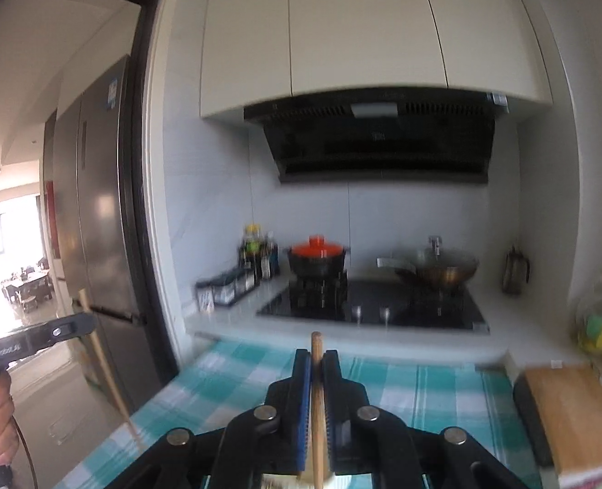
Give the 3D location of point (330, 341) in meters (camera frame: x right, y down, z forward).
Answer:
(0.079, 0.263, 0.734)

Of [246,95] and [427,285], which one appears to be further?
[246,95]

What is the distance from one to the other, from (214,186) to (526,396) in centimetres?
122.0

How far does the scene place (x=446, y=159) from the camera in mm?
932

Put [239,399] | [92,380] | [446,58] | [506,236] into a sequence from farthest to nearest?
[92,380] → [506,236] → [446,58] → [239,399]

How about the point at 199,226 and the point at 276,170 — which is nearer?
the point at 199,226

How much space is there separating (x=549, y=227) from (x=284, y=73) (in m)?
1.038

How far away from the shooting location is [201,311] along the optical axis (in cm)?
96.0

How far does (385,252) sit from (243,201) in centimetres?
69.1

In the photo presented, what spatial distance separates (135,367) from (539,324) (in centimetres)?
161.9

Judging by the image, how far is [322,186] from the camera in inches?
49.62

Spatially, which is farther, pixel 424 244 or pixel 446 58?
pixel 424 244

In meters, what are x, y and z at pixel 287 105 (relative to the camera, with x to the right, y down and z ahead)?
(-0.049, -0.471, 0.873)

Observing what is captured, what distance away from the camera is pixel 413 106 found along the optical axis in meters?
0.797

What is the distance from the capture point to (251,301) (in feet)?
3.400

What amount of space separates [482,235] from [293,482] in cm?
116.7

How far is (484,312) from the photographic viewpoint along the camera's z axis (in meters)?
0.780

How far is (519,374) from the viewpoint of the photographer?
44.9cm

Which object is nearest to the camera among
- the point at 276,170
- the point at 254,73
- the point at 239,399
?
the point at 239,399

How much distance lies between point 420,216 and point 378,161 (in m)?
0.300

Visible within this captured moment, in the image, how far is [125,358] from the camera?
105.9 centimetres

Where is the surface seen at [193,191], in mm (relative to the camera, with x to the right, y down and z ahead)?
(-397, -205, 980)

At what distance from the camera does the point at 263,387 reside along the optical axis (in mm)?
618
